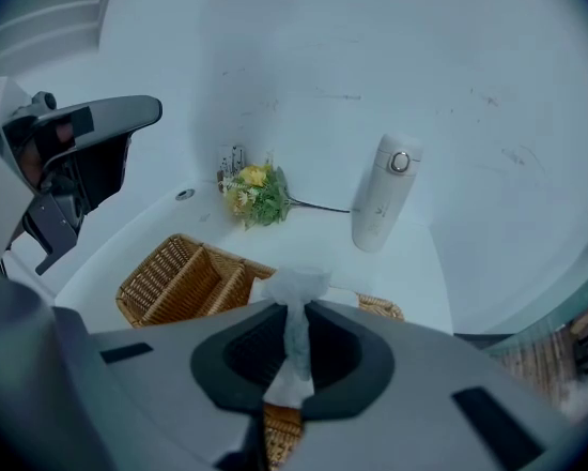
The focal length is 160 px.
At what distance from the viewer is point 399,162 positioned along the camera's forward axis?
158 millimetres

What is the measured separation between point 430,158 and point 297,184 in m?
0.29

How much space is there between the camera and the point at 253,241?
321 millimetres

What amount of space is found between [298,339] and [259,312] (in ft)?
0.12

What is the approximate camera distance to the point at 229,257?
0.18 meters

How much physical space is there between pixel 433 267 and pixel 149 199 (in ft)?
2.55

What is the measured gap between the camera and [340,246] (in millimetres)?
304

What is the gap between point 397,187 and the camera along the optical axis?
0.18 meters

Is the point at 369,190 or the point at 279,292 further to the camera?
the point at 369,190

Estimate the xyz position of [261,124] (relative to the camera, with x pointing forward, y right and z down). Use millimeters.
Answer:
(313, -76, -250)

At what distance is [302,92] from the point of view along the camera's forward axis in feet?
0.79

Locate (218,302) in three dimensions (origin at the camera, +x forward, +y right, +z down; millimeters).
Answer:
(147, -74, 67)

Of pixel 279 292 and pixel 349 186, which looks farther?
pixel 349 186

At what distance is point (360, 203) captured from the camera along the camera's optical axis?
353 mm

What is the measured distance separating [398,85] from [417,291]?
0.35 meters

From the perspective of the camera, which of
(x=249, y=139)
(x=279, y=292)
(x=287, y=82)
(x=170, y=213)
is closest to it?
(x=279, y=292)

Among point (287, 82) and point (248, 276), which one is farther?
point (287, 82)

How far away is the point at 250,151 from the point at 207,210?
0.627 ft

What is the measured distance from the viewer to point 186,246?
8.60 inches

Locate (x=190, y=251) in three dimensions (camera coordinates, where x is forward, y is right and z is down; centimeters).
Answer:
(22.0, -15.5, 2.6)

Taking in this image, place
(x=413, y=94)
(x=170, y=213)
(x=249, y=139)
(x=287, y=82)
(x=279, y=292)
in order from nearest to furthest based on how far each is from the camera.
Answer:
1. (x=279, y=292)
2. (x=413, y=94)
3. (x=287, y=82)
4. (x=249, y=139)
5. (x=170, y=213)

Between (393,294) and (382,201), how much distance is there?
0.493 ft

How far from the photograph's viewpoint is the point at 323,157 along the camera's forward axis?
0.32m
